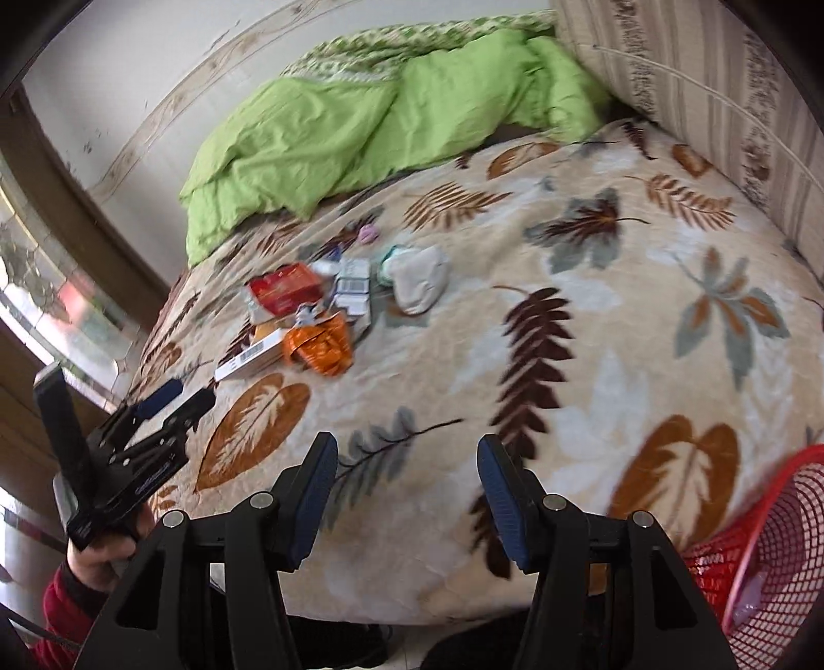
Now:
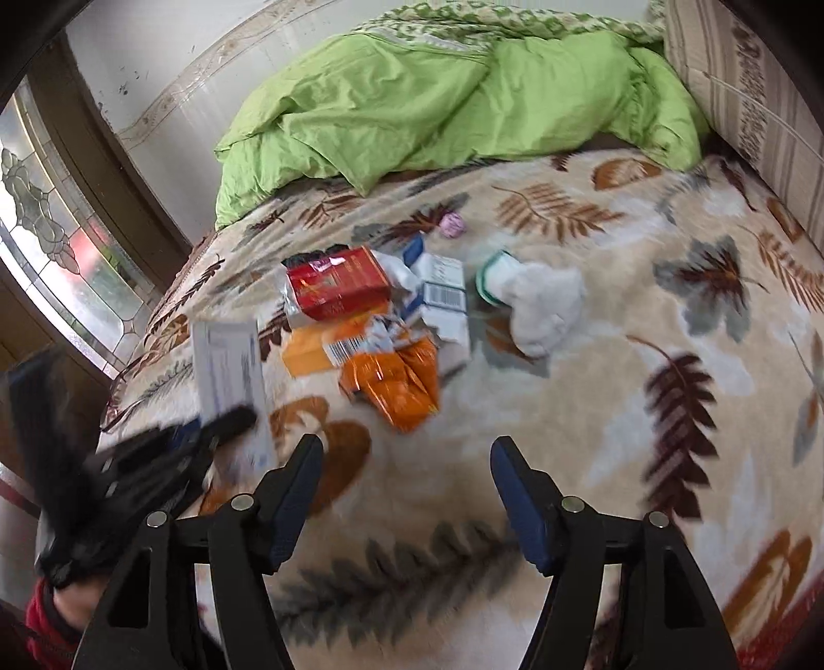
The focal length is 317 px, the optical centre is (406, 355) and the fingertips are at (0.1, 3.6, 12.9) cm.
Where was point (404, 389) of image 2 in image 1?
[324, 347]
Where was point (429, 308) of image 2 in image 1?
[340, 295]
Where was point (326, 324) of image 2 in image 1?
[279, 318]
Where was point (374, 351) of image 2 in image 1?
[300, 325]
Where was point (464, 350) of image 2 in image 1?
[366, 319]
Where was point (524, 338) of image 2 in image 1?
[405, 302]
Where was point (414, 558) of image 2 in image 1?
[339, 462]
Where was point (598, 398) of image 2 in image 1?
[464, 333]
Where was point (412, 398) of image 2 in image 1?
[329, 353]
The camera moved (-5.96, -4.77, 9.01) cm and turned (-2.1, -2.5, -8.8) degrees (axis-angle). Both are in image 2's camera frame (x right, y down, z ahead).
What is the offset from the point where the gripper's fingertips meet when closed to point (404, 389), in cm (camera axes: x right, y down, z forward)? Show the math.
Match in image 1: (324, 347)
Lens distortion: small
Without the rotation = (324, 347) rotated by (2.1, 2.5, 8.8) degrees = (341, 324)
Disparity in y = 324 - 389 = -65 px
Pixels from centre = 324 - 355 = -31 px
Depth = (focal length * move down - pixels from centre * move ahead) / disparity = (317 * (-4.77) - (-31) * 9.01) / (-65) = (-1512.09 - (-279.31)) / (-65) = -1232.78 / (-65) = 19.0 cm
Right of the camera = (x - centre x) * depth / focal length = (404 - 406) * 19.0 / 317 = -0.1 cm
Down from the camera = (y - centre y) * depth / focal length = (389 - 355) * 19.0 / 317 = 2.0 cm
Offset = (right, down, depth) - fingertips = (-0.1, 2.0, 19.0) - (0.1, 3.6, 12.9) = (-0.2, -1.6, 6.1) cm
Between the fingers? no
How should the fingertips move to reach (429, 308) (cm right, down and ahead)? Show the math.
Match in image 1: (340, 295)
Lens distortion: small
Without the rotation = (340, 295) rotated by (2.1, 2.5, 8.8) degrees = (365, 275)
Disparity in x = 365 - 429 = -64 px
Pixels from centre = 365 - 406 = -41 px
Depth = (focal length * move right - pixels from centre * move ahead) / disparity = (317 * (-5.96) - (-41) * 9.01) / (-64) = (-1889.32 - (-369.41)) / (-64) = -1519.91 / (-64) = 23.7 cm
Right of the camera = (x - centre x) * depth / focal length = (429 - 406) * 23.7 / 317 = 1.7 cm
Down from the camera = (y - centre y) * depth / focal length = (308 - 355) * 23.7 / 317 = -3.5 cm
Offset = (right, down, depth) - fingertips = (1.7, -3.5, 23.7) - (0.1, 3.6, 12.9) = (1.6, -7.1, 10.8) cm
Between the fingers? no
